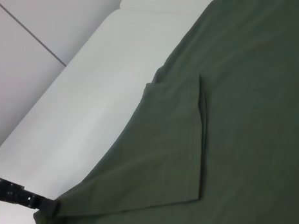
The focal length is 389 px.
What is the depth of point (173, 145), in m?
0.48
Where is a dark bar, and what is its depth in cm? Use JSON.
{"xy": [45, 204], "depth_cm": 49.9}
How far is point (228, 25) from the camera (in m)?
0.55
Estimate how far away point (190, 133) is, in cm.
47.1
